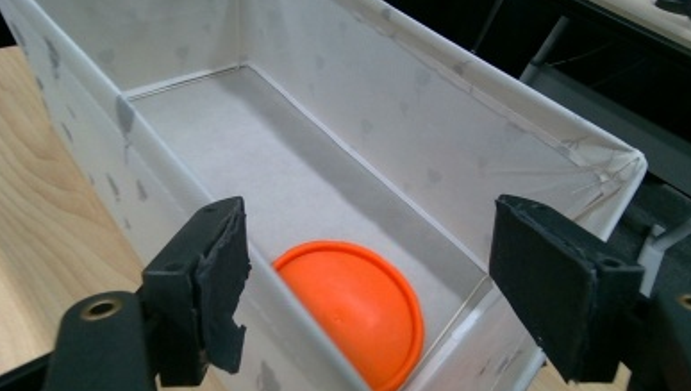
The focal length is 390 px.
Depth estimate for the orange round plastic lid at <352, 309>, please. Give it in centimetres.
35.6 centimetres.
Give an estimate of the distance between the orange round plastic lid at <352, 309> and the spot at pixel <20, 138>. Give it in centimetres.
38.7 centimetres.
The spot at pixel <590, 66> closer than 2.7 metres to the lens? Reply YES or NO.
YES.
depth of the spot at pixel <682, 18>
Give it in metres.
0.941 metres.
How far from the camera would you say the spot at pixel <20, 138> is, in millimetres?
397 millimetres.
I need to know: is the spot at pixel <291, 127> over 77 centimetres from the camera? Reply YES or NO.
NO.
